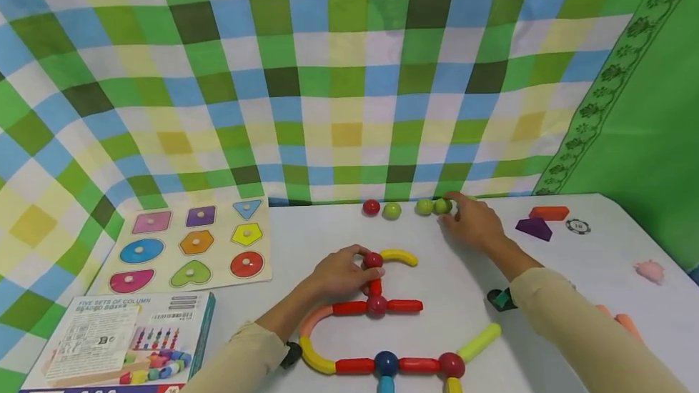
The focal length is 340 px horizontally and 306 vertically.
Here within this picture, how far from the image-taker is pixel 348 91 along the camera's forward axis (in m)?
0.521

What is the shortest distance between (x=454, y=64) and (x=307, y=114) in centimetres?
23.9

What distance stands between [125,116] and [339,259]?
443mm

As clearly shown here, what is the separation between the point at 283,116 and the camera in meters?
0.563

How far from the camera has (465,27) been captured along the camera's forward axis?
44.0 cm

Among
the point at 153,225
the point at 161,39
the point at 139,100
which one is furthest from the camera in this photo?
the point at 153,225

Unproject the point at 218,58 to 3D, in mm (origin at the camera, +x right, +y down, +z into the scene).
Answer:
(-192, -225, 471)

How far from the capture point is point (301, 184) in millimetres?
685

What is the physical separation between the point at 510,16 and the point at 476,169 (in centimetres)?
29.4

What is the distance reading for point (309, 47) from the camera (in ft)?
1.547

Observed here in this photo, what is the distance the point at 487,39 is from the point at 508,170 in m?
0.302

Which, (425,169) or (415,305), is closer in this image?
(415,305)

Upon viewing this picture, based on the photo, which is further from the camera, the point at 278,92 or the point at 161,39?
the point at 278,92

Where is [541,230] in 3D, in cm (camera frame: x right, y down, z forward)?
(34.8, 6.9, 64.5)

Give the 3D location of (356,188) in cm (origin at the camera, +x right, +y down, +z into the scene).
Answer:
(1.3, -1.9, 69.0)

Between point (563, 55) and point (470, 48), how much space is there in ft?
0.543

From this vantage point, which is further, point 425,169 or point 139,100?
point 425,169

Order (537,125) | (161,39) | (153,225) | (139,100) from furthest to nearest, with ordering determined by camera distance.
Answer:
(153,225) → (537,125) → (139,100) → (161,39)

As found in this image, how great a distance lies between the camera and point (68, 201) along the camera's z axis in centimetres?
51.1

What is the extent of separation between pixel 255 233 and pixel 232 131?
8.62 inches

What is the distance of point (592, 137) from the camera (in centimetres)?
62.9

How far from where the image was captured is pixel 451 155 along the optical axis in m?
0.625

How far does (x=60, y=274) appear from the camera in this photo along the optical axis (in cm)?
51.5
